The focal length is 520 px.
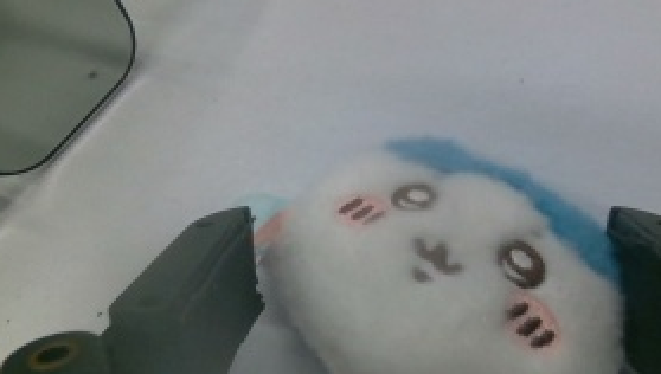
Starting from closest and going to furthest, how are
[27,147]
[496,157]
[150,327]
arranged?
[150,327], [496,157], [27,147]

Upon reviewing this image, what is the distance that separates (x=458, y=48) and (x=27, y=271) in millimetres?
131

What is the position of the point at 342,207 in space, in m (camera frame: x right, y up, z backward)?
(0.002, -0.003, -0.087)

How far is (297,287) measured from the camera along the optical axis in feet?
0.28

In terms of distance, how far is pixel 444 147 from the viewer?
0.433ft

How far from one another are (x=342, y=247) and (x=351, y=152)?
59mm

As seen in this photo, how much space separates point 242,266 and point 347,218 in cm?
1.8

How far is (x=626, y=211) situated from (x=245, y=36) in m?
0.13

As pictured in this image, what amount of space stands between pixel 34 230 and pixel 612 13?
0.17m

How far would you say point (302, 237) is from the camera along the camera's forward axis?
8.6 centimetres

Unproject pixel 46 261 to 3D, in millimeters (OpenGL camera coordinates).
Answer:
(-71, -19, -136)

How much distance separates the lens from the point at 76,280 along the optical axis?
13.1 centimetres

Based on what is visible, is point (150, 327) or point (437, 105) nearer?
point (150, 327)

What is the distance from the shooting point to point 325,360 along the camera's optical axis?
0.08m

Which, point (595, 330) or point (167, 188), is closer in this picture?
point (595, 330)

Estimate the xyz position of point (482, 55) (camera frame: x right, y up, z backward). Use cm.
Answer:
(4.5, 3.9, -14.9)

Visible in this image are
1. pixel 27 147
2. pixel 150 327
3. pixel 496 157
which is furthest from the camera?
pixel 27 147

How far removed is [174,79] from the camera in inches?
6.59

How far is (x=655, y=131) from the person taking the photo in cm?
12.4

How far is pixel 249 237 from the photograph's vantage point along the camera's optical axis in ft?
0.29

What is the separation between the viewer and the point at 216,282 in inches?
2.95

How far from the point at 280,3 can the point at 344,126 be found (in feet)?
0.21
